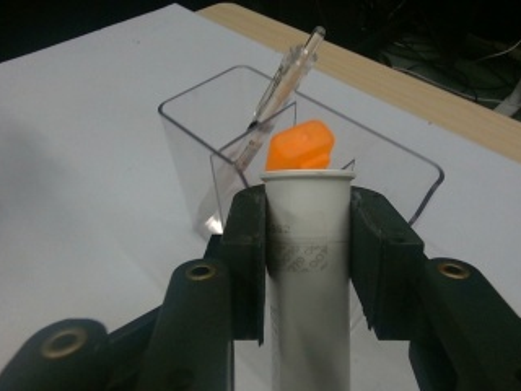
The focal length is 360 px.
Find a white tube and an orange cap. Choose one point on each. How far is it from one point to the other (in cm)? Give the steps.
White tube: pixel (308, 193), depth ≈ 8.5 cm
Orange cap: pixel (302, 144), depth ≈ 13.9 cm
Offset across the image ≈ 2.0 cm
Depth offset = 13.9 − 8.5 = 5.4 cm
Total distance = √(offset across the image² + depth offset²) = √(2.0² + 5.4²) = 5.8 cm
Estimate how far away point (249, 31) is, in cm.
49.3
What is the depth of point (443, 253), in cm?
24.1
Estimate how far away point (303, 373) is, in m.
0.09
